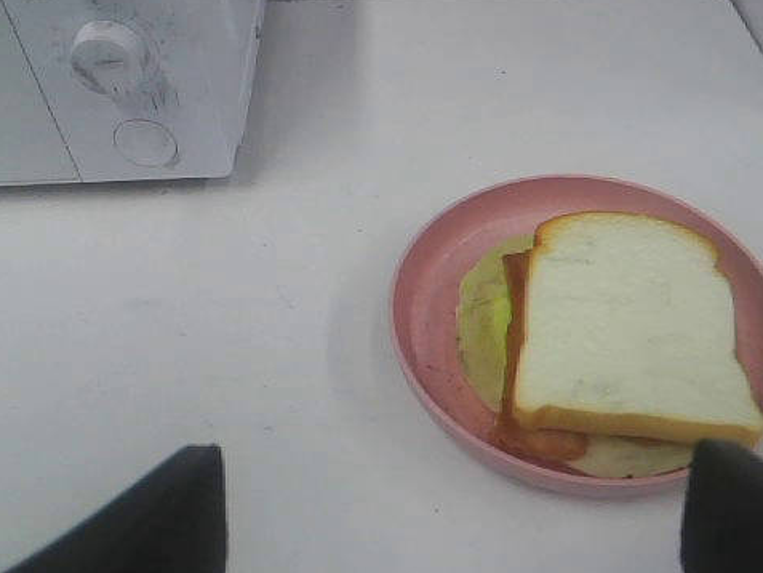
tool tip to the round button at pixel (144,143) ... 43 cm.
the pink plate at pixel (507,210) ahead of fingertips along the approach axis ... 37 cm.
finger-to-microwave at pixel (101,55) gap ... 38 cm.
gripper lateral delta to the pink plate ... 4 cm right.
